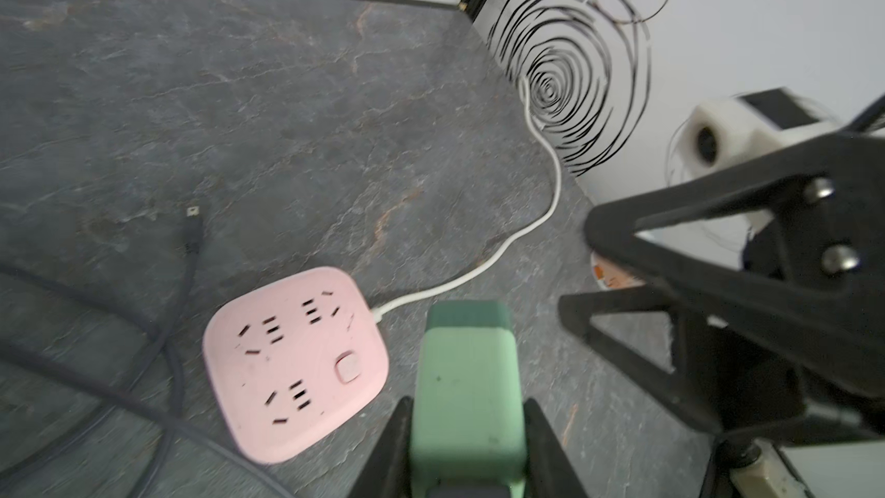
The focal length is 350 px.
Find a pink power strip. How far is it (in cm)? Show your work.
Location: (294, 348)
Edges: (262, 287), (329, 432)
Apparent span = sqrt((329 - 262)^2 + (432 - 287)^2) = 160 px
Real span ≈ 9.7 cm
Depth = focal length * real span / apparent span = 350 * 9.7 / 160 = 21.2 cm
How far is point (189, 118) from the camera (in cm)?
28.5
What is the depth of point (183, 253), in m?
0.243
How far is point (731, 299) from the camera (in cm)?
9.4
